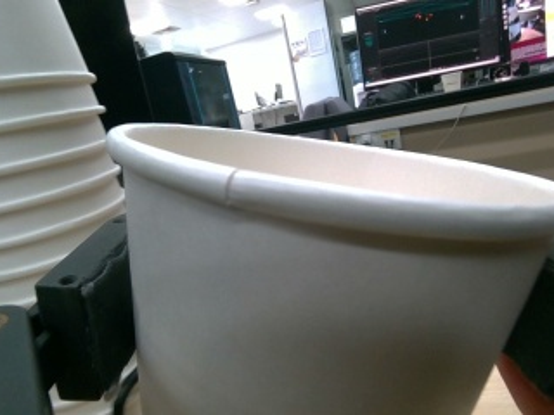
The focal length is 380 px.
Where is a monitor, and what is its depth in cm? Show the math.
Location: (425, 38)
Opposite edges: (359, 47), (505, 23)
Size in pixels = sqrt((505 - 359)^2 + (47 - 23)^2) = 148 px
Real size: about 63.9 cm
Distance = focal length * real size / size in pixels = 380 * 63.9 / 148 = 164.1 cm
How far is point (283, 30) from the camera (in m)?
4.451
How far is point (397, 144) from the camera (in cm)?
149.5
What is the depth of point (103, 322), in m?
0.064
